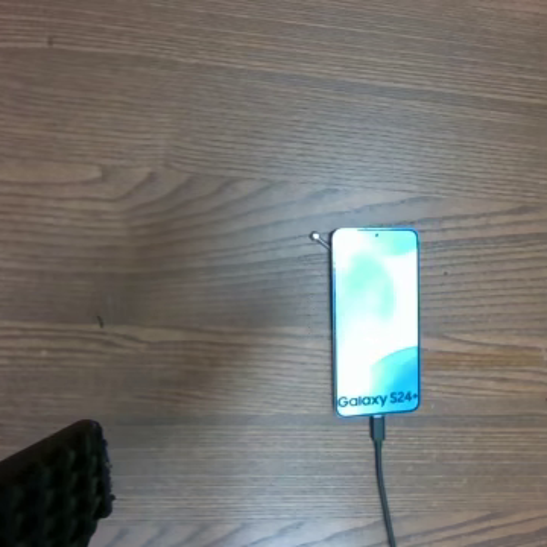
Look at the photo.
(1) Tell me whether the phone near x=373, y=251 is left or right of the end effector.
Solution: Right, no doubt.
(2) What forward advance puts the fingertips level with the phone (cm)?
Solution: Roughly 30.8 cm.
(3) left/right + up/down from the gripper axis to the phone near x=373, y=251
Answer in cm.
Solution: The gripper should go 2.2 cm to the right and 9.2 cm down.
